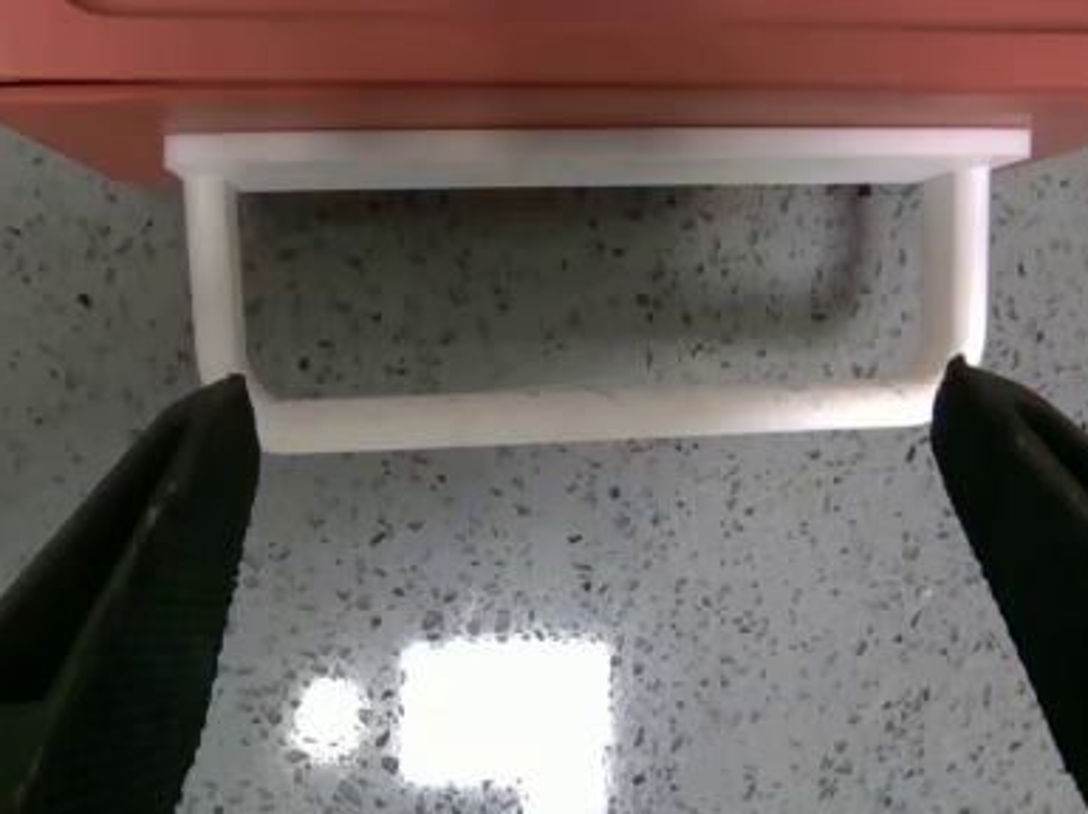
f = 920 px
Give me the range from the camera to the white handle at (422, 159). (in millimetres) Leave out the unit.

149

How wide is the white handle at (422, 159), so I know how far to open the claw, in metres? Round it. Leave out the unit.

0.05

